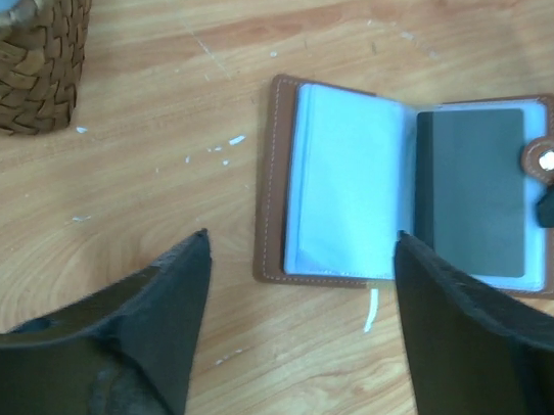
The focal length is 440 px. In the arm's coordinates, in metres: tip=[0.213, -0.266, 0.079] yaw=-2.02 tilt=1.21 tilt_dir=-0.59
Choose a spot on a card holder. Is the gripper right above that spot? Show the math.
Card holder: pixel (275, 187)
Where the gripper would land: (254, 265)
Error right in the image: about 0.007 m
Error up in the image: about 0.038 m
Image right, in the arm's axes = (cos(yaw), sin(yaw)) = (cos(-2.02), sin(-2.02)) = (-0.434, -0.901)
Image up, in the arm's axes = (-sin(yaw), cos(yaw)) = (0.901, -0.434)
Move = error right * image right + error up * image up = 0.007 * (-0.434, -0.901) + 0.038 * (0.901, -0.434) = (0.031, -0.023) m
New position = tip + move = (0.213, -0.266) + (0.031, -0.023) = (0.244, -0.289) m
Length of the move = sqrt(0.031^2 + (-0.023)^2) = 0.039 m
Lined up (within 0.02 m)? 0.039 >= 0.02, so no
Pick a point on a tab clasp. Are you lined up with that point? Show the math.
Tab clasp: pixel (547, 158)
Where the gripper would land: (254, 265)
Error right in the image: about 0.126 m
Error up in the image: about 0.051 m
Image right, in the arm's axes = (cos(yaw), sin(yaw)) = (cos(-2.02), sin(-2.02)) = (-0.434, -0.901)
Image up, in the arm's axes = (-sin(yaw), cos(yaw)) = (0.901, -0.434)
Move = error right * image right + error up * image up = 0.126 * (-0.434, -0.901) + 0.051 * (0.901, -0.434) = (-0.009, -0.136) m
New position = tip + move = (0.213, -0.266) + (-0.009, -0.136) = (0.204, -0.402) m
Length of the move = sqrt((-0.009)^2 + (-0.136)^2) = 0.136 m
Lined up (within 0.02 m)? 0.136 >= 0.02, so no
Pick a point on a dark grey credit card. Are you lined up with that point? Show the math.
Dark grey credit card: pixel (470, 192)
Where the gripper would land: (254, 265)
Error right in the image: about 0.100 m
Error up in the image: about 0.037 m
Image right, in the arm's axes = (cos(yaw), sin(yaw)) = (cos(-2.02), sin(-2.02)) = (-0.434, -0.901)
Image up, in the arm's axes = (-sin(yaw), cos(yaw)) = (0.901, -0.434)
Move = error right * image right + error up * image up = 0.100 * (-0.434, -0.901) + 0.037 * (0.901, -0.434) = (-0.010, -0.106) m
New position = tip + move = (0.213, -0.266) + (-0.010, -0.106) = (0.203, -0.372) m
Length of the move = sqrt((-0.010)^2 + (-0.106)^2) = 0.106 m
Lined up (within 0.02 m)? 0.106 >= 0.02, so no
